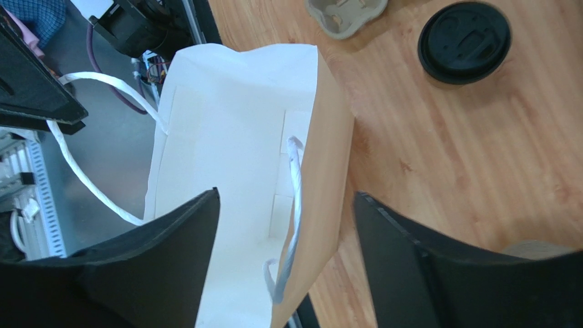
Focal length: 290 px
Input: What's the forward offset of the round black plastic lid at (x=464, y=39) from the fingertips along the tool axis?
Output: Still 21.5cm.
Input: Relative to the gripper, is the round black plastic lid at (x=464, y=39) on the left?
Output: no
